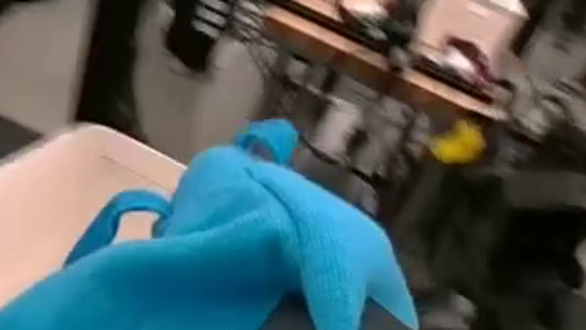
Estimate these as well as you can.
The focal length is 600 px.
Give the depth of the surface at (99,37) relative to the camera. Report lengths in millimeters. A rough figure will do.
approximately 500 millimetres
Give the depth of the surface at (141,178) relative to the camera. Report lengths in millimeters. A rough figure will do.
approximately 508 millimetres
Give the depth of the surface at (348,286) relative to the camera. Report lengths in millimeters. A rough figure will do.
approximately 92 millimetres
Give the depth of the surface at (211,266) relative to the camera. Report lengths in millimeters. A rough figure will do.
approximately 97 millimetres
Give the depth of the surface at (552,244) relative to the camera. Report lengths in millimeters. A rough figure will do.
approximately 336 millimetres
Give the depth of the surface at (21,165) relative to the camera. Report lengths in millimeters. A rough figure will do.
approximately 434 millimetres
